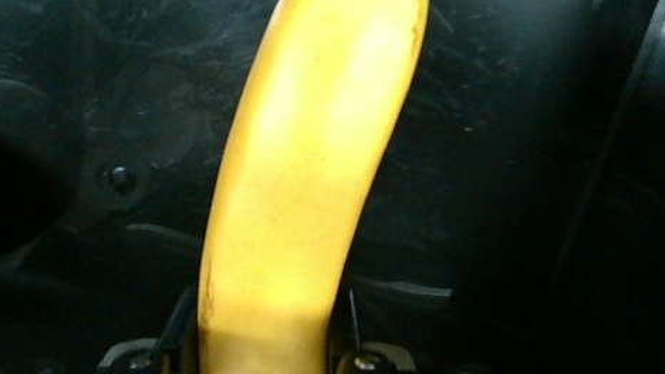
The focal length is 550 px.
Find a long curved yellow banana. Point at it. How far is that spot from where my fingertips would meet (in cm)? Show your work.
Where the fingertips would meet: pixel (267, 338), depth ≈ 16.4 cm
Long curved yellow banana: pixel (304, 195), depth ≈ 11.2 cm
Forward = object depth - fingertip depth = 11.2 - 16.4 = -5.2 cm
Right of the fingertips ≈ 1.1 cm
Down from the fingertips ≈ -4.9 cm
Distance = sqrt(forward^2 + right^2 + down^2) = sqrt((-5.2)^2 + 1.1^2 + (-4.9)^2) = 7.2 cm
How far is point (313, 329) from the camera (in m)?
0.120
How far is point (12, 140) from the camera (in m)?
0.186
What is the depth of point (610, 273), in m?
0.157
